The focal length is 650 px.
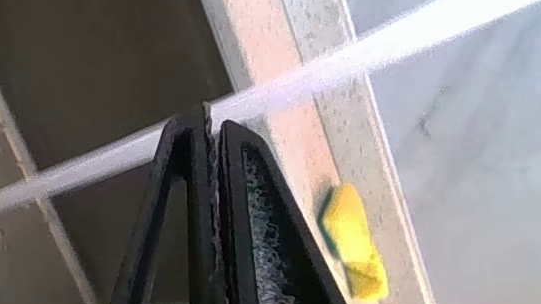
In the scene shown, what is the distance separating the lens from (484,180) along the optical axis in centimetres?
56.6

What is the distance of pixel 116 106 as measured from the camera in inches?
18.99

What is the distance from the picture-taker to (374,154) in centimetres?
57.3

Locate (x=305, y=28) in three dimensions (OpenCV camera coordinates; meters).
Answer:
(0.026, -0.099, 0.537)

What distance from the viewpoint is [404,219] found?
1.954 ft

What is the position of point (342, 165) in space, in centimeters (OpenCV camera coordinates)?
(5.9, 1.1, 58.2)

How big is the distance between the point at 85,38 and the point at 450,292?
15.33 inches

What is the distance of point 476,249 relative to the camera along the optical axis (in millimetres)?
593

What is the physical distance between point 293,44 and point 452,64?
0.121 metres

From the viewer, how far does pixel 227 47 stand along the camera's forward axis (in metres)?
0.449

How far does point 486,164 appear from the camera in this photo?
560mm

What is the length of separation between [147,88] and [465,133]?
0.840 ft

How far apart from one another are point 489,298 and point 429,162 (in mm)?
137

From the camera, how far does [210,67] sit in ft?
1.494

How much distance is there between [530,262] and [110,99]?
37.0cm

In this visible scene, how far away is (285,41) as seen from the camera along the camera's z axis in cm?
52.7

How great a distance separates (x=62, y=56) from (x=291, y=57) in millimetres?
180

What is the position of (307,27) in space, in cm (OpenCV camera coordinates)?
(2.7, -10.0, 53.6)
